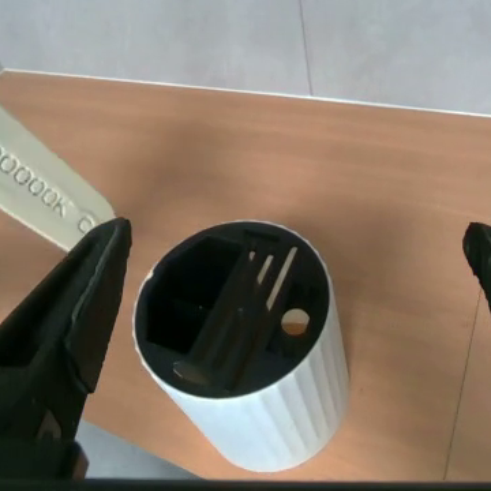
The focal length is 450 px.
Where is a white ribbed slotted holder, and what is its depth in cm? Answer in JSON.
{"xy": [268, 427], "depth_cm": 32.4}
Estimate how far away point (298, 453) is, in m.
0.40
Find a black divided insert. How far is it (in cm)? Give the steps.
Pixel: (235, 295)
Opposite edges: (143, 354), (322, 264)
Size in the image = √((322 - 143)² + (354 - 264)²) = 200 px
Real size ≈ 14.2 cm
Depth = focal length · real size / size in the image = 450 · 14.2 / 200 = 31.9 cm
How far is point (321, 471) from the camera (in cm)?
42.6
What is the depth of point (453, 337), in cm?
48.7
